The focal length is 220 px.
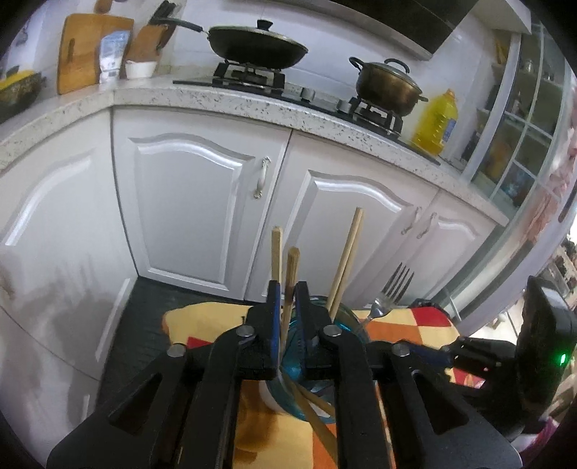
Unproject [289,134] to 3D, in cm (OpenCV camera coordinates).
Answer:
(0.9, -21.5, 43.6)

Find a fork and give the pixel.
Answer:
(395, 285)

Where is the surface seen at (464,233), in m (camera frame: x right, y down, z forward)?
(0.669, -0.009, 0.631)

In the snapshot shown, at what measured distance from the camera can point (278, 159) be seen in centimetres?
47.3

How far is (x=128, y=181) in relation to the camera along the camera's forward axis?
489 mm

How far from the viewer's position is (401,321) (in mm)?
392

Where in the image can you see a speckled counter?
(216, 105)

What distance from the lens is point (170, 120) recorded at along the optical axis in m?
0.394

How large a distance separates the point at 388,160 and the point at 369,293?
571mm

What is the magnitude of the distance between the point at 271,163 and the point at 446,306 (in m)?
1.050

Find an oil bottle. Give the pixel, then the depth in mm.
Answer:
[436,123], 759 mm

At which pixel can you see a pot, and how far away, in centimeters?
[386, 87], 53.0 centimeters

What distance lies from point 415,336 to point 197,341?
0.409 meters

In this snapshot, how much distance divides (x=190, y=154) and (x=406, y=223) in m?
0.618

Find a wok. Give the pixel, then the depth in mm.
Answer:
[256,47], 440 mm

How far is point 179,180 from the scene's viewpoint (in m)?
0.499

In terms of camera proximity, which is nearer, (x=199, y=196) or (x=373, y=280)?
(x=199, y=196)

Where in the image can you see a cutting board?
(87, 51)

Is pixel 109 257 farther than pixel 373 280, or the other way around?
pixel 373 280

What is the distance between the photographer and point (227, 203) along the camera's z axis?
21.63 inches

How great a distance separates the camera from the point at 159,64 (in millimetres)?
578

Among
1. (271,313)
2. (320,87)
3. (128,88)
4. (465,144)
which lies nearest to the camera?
(271,313)

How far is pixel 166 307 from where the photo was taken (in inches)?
29.38
